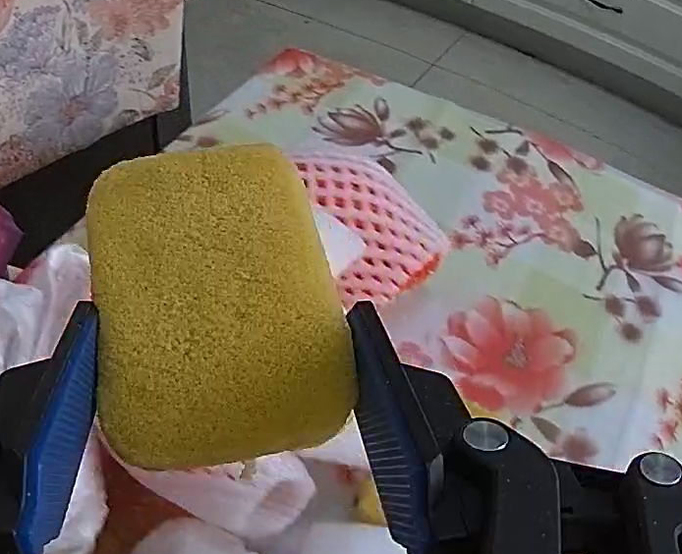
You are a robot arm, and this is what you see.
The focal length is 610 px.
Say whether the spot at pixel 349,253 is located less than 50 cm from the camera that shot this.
yes
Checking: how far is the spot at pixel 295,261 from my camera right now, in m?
0.12 m
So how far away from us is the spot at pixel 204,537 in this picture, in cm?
20 cm
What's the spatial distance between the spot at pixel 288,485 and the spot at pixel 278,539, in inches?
2 in
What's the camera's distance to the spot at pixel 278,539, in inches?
10 in
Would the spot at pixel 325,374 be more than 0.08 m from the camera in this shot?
yes
